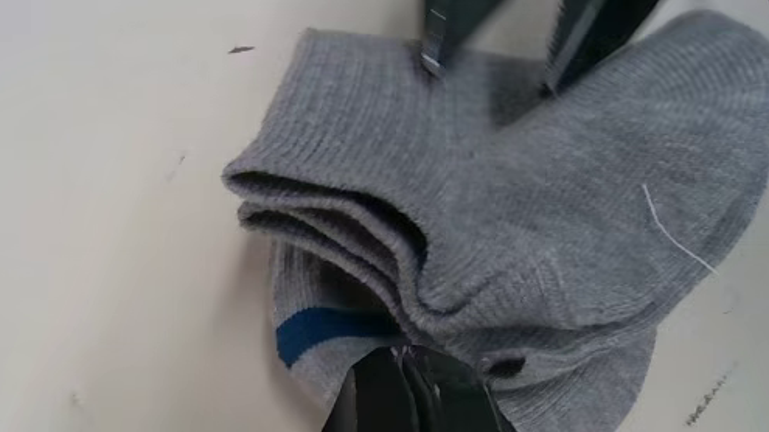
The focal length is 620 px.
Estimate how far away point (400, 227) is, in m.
0.106
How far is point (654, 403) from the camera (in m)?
0.116
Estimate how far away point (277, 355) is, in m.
0.119
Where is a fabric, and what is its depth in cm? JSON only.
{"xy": [479, 207], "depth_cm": 11.1}
